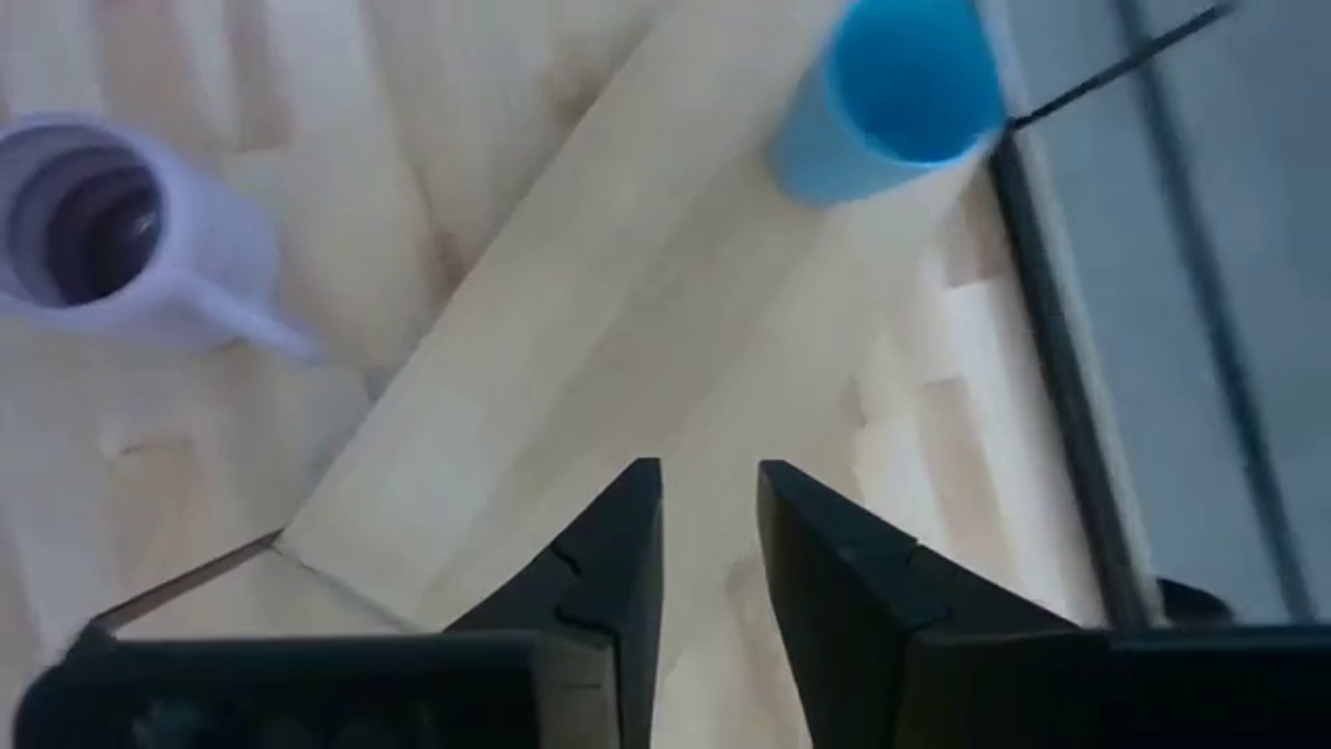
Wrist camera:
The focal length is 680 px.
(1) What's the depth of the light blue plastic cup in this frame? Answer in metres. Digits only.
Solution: 0.326
